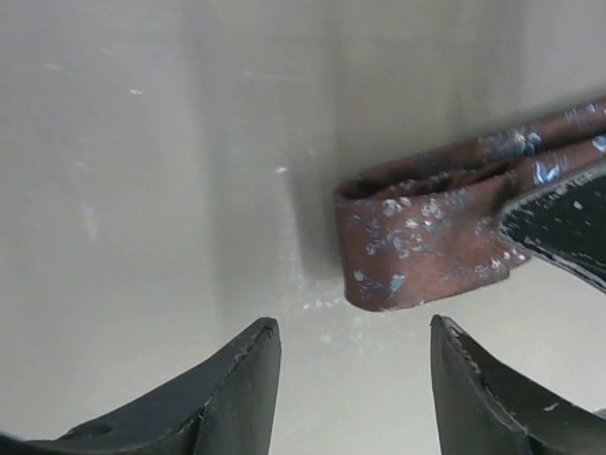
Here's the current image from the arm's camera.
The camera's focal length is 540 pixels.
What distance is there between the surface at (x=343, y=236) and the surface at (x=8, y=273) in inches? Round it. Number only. 4
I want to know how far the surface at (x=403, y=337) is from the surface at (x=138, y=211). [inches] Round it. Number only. 5
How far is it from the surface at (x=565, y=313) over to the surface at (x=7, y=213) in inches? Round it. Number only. 9
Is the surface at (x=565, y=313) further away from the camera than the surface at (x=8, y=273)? yes
